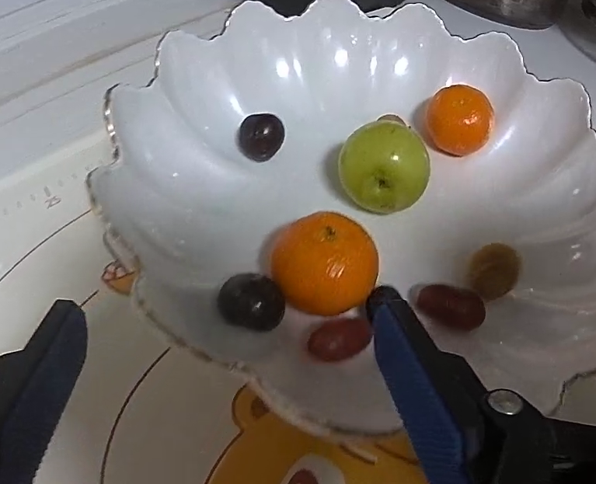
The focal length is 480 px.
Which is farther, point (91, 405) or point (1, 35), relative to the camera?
point (1, 35)

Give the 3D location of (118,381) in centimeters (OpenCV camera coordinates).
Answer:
(-7.8, 6.4, 19.8)

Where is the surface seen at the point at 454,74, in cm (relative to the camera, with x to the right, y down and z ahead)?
(11.0, -11.1, 30.3)

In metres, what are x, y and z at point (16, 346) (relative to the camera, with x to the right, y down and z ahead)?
(-0.133, 0.055, 0.199)

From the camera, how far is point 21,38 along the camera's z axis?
294 mm

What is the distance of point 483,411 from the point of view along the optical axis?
0.08 m

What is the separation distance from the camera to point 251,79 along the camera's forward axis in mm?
286

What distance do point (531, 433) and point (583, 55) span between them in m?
0.54

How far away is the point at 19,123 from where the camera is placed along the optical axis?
0.30m

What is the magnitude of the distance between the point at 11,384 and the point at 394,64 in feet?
0.98

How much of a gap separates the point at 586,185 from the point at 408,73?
14.1 cm

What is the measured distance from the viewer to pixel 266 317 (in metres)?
0.20

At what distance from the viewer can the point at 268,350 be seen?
194mm

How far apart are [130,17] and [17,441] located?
14.82 inches

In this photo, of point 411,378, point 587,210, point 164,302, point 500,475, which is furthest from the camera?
point 587,210

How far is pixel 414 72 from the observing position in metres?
0.31

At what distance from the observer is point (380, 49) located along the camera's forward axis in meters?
0.30

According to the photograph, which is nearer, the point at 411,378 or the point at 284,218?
the point at 411,378

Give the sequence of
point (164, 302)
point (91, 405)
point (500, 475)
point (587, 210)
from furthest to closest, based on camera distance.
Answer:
point (587, 210) → point (91, 405) → point (164, 302) → point (500, 475)

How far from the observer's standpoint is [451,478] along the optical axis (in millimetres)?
75

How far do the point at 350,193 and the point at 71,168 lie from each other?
0.17 metres

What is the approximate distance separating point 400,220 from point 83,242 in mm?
176
